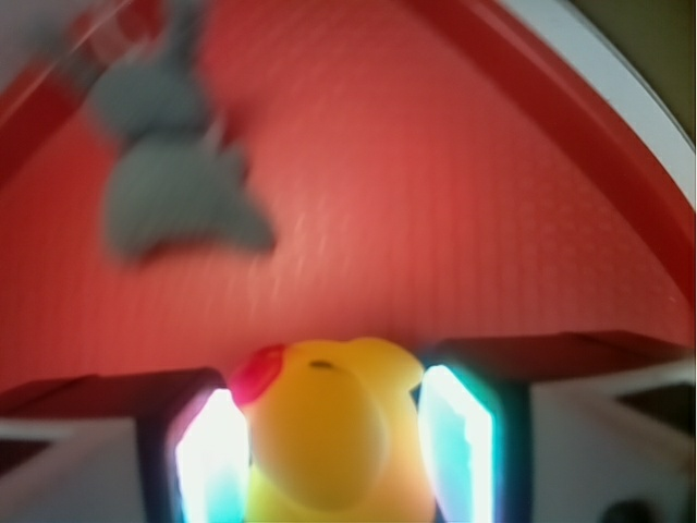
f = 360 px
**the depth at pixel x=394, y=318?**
0.132 meters.

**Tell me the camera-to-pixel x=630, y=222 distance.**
0.137 meters.

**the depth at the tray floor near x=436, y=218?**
0.135 meters.

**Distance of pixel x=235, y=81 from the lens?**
0.135 meters.

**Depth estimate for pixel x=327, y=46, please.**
0.138 meters.

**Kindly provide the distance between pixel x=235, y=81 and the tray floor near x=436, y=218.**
0.093 meters.

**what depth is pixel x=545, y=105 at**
0.131 meters.

